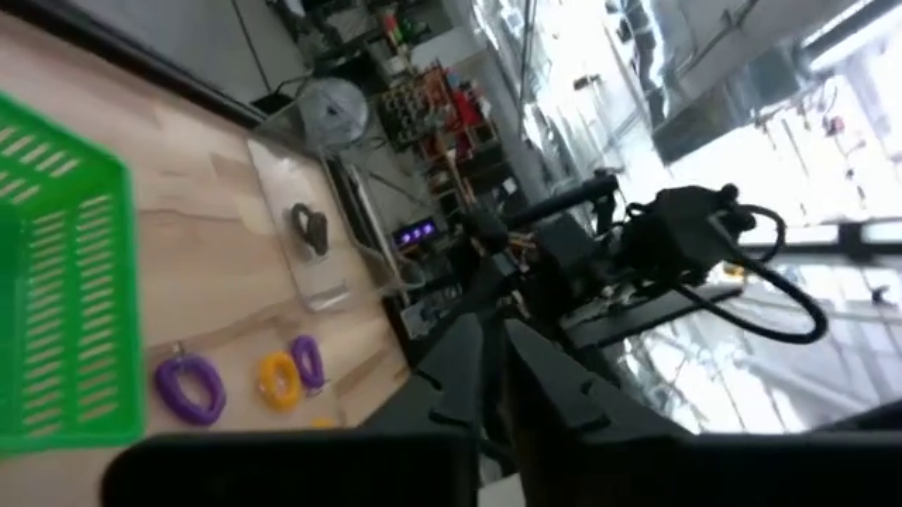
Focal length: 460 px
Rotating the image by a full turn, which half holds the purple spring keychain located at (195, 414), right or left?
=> left
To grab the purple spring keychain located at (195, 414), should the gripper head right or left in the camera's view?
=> left
